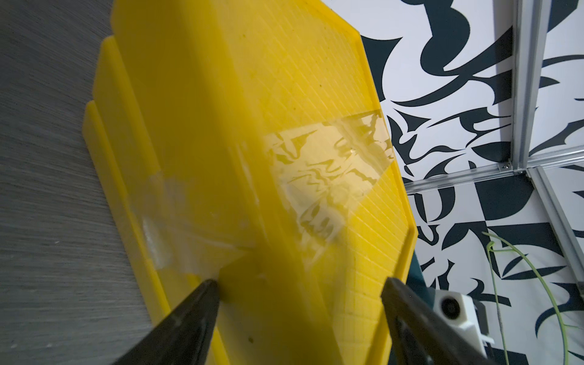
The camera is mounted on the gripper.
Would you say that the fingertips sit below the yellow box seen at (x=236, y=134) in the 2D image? yes
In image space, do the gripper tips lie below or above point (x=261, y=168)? below
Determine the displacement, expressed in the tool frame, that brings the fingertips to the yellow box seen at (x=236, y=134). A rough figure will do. left 2 cm, up 7 cm and forward 1 cm
